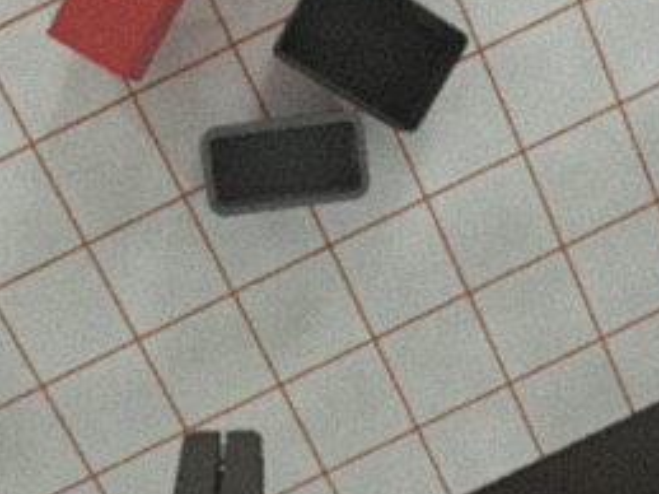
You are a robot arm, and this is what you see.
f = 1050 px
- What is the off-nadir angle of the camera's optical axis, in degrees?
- 10°
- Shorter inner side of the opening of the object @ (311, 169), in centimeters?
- 3 cm
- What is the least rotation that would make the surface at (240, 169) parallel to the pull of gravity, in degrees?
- 90°
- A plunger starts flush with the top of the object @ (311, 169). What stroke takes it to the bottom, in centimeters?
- 3 cm
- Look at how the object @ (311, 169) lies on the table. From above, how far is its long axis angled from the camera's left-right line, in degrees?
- 7°
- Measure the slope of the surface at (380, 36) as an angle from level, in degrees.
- 0°
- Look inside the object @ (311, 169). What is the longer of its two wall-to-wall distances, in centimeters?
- 7 cm
